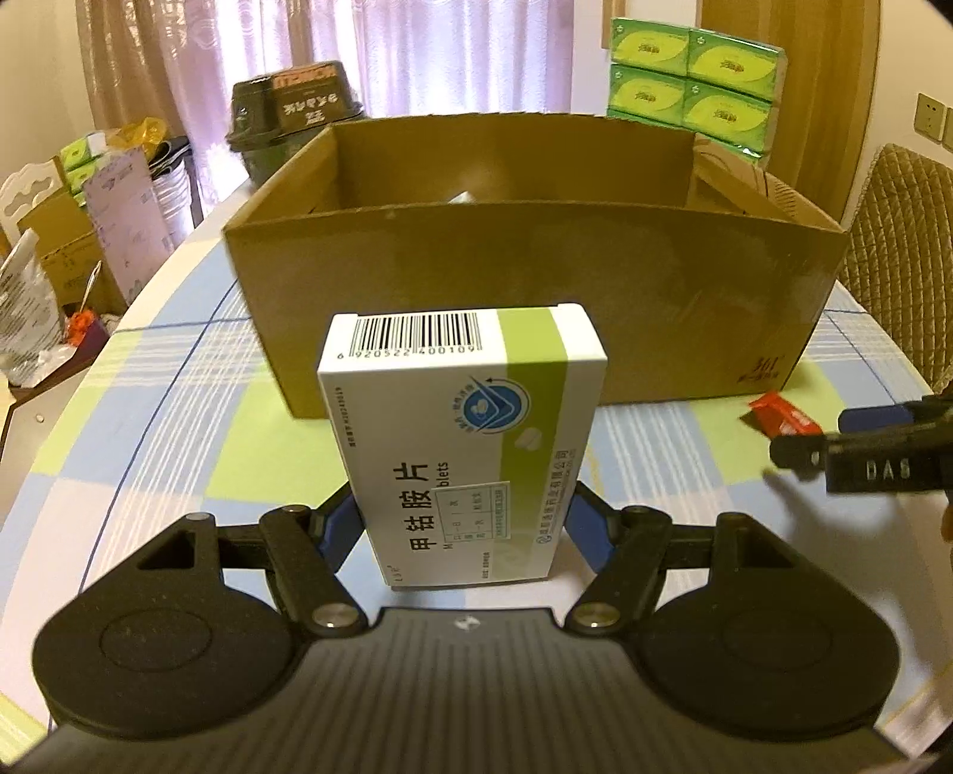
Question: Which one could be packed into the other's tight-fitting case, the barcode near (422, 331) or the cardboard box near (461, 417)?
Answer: The barcode.

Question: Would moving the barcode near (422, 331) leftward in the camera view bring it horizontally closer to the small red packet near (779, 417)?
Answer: No.

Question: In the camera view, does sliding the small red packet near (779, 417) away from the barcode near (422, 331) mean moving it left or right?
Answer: Right.

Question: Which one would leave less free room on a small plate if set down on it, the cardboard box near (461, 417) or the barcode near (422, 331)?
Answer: The cardboard box.

